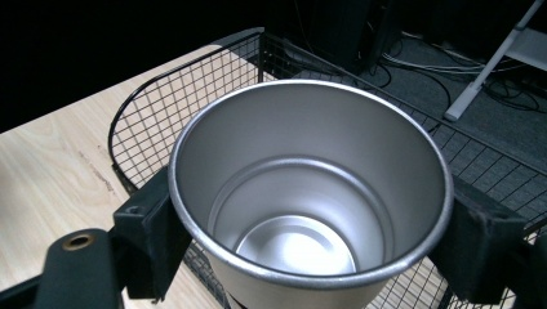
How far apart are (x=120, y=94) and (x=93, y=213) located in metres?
0.234

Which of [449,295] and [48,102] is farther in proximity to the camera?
[48,102]

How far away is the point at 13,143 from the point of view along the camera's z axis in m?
0.403

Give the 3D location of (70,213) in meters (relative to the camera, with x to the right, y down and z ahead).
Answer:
(-0.247, 0.072, 0.339)

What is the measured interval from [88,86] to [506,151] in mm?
1840

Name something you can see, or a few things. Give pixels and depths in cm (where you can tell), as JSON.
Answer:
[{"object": "empty cup", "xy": [310, 193], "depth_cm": 12.5}, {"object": "basket", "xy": [179, 90]}]

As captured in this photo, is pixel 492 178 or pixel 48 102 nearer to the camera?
pixel 48 102

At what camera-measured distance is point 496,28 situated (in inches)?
65.00

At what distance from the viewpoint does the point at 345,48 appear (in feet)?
5.178

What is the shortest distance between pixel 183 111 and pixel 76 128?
0.161 m

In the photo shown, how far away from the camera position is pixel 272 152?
0.114 m

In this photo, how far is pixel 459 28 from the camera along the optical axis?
5.858 feet

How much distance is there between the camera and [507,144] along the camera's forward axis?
1.414 m

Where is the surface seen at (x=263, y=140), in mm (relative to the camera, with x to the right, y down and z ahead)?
(-4, -5, 108)

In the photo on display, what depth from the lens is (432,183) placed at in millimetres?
77

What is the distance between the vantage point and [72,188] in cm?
36.1

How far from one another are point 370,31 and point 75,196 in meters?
1.585

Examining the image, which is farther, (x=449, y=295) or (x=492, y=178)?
(x=492, y=178)
